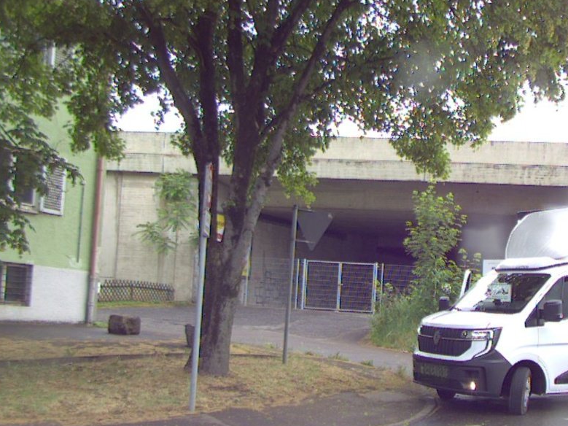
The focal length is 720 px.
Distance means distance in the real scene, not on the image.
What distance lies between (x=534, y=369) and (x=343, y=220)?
99.7 ft

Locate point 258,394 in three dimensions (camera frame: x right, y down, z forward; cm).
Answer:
(-36, 250, 1018)

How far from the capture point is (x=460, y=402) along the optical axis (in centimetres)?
1073

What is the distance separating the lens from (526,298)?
1040 centimetres

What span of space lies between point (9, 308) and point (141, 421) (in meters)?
10.1

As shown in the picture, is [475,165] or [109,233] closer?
[475,165]

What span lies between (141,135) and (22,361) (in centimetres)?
2307

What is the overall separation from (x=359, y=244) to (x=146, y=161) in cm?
1754

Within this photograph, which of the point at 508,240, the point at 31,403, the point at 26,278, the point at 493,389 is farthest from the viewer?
the point at 26,278

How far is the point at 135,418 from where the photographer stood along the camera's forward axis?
8.68 metres

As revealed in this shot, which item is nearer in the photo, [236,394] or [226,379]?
[236,394]

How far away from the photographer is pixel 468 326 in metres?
10.3

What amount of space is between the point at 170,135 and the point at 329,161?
53.0 feet

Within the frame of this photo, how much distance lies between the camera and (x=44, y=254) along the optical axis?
59.1ft

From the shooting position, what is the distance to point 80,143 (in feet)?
50.5

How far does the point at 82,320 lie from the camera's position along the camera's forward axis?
18329 mm

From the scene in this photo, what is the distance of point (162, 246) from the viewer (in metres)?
33.1

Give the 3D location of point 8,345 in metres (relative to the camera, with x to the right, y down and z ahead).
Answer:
(-4.68, 2.19, 12.64)

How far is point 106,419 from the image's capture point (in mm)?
8602

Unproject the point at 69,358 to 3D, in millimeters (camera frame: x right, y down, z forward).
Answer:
(-3406, 2251, 11694)

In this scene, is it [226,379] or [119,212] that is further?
[119,212]

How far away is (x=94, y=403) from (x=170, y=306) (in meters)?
17.9

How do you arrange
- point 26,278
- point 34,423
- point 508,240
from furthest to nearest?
point 26,278, point 508,240, point 34,423
